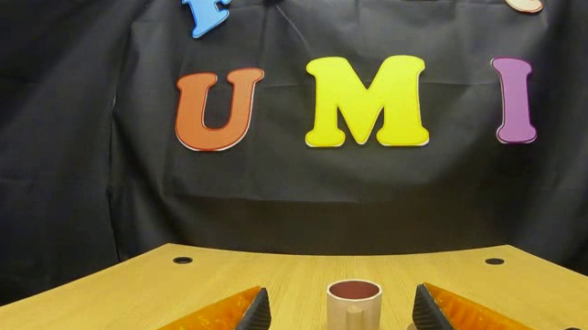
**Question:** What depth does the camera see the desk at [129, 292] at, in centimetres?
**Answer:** 44.0

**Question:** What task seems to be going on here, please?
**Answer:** Possibly picking up a cup

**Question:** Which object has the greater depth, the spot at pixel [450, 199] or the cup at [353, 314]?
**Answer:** spot at pixel [450, 199]

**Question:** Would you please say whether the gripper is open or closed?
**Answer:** Open

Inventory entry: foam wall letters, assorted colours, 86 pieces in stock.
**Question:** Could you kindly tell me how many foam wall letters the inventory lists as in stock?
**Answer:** The inventory lists 86 pieces in stock.

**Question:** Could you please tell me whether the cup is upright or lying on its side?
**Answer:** Upright

